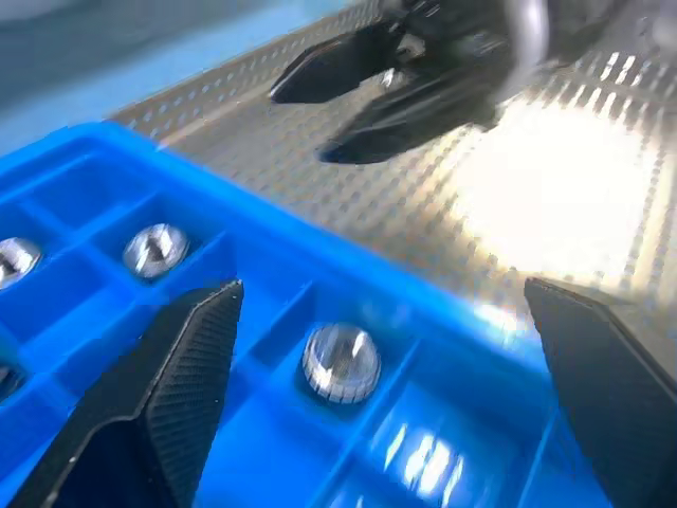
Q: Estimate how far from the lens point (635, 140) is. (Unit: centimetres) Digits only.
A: 36.3
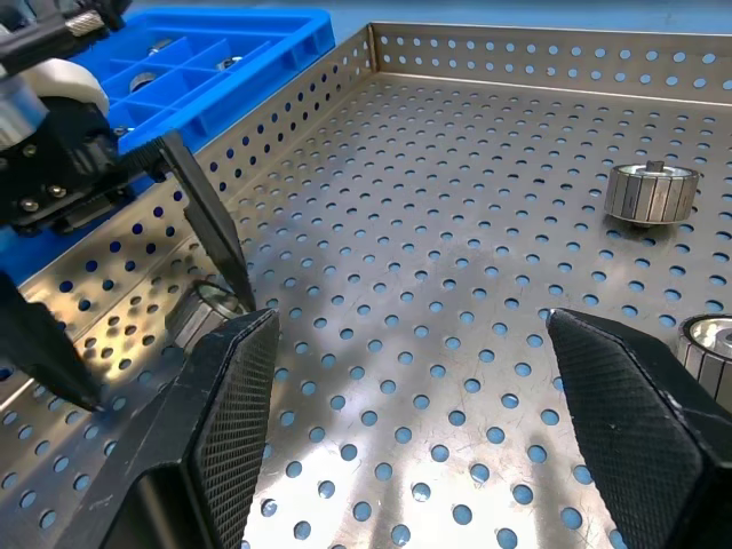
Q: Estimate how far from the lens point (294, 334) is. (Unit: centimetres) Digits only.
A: 22.0
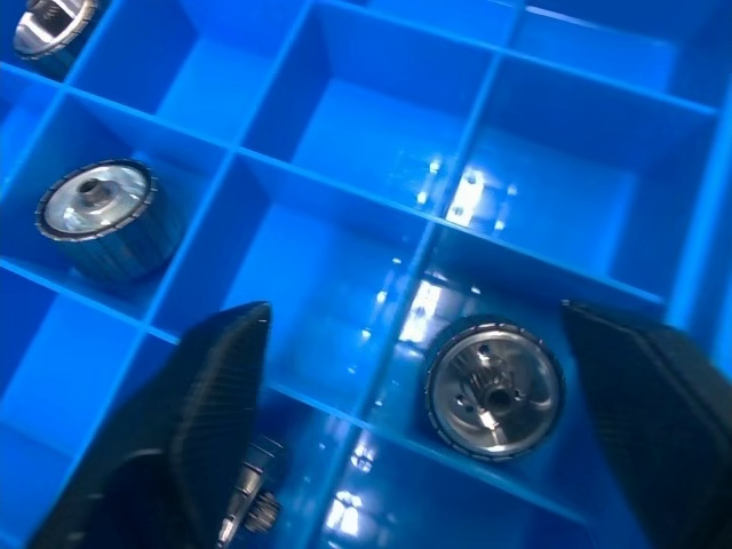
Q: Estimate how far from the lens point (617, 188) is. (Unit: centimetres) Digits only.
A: 13.7
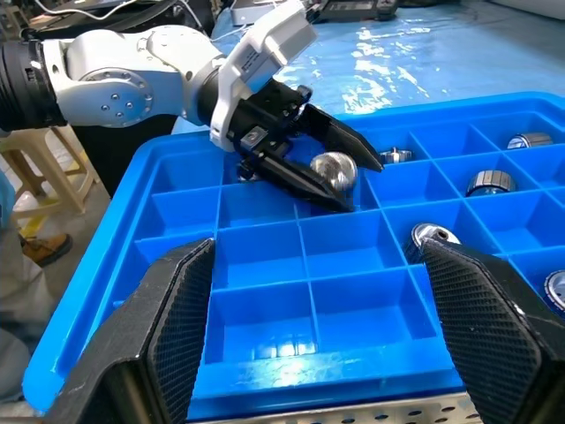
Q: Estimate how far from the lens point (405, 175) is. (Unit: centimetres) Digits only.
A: 25.6
